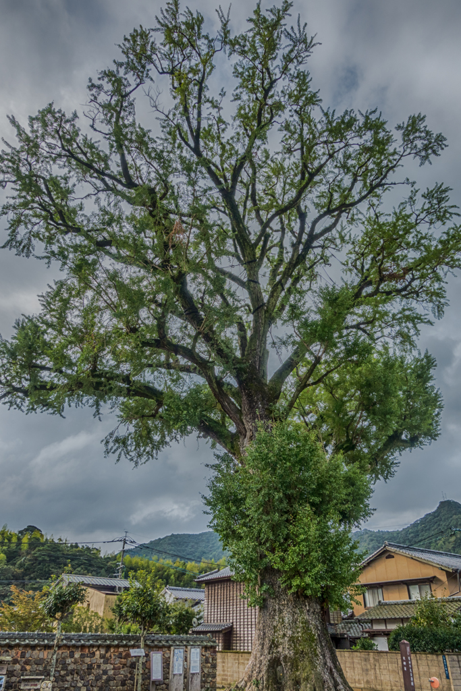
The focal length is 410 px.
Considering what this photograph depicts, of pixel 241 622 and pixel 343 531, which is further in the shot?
pixel 241 622

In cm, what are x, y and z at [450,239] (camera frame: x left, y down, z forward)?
(-715, -345, 1321)

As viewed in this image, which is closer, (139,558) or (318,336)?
(318,336)

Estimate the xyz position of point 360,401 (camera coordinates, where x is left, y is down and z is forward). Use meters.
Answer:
(-4.73, 2.05, 14.76)

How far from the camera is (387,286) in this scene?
14.4 m

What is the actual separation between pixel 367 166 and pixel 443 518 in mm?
39626

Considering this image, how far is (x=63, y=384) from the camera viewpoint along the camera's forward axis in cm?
1104

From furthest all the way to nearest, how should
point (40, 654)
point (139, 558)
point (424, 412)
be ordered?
point (139, 558)
point (424, 412)
point (40, 654)

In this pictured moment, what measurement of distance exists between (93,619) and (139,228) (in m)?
21.5

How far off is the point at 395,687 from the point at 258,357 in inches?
405

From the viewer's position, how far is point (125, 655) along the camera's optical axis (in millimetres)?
9695

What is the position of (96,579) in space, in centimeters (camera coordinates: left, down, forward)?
(1127, 1963, 3412)

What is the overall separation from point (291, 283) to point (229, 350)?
4.68m

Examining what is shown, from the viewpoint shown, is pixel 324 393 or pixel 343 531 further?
pixel 324 393

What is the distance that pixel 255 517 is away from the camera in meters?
8.90

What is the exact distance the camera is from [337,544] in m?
8.70

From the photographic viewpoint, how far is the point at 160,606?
38.7 feet

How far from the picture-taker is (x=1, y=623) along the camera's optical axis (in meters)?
17.5

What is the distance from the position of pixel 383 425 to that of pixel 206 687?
30.9 ft

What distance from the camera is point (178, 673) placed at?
32.9 feet

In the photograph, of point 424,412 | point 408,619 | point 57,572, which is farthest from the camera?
point 57,572

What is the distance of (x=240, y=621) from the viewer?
19.2 meters

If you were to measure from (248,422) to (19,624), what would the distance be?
48.8 ft
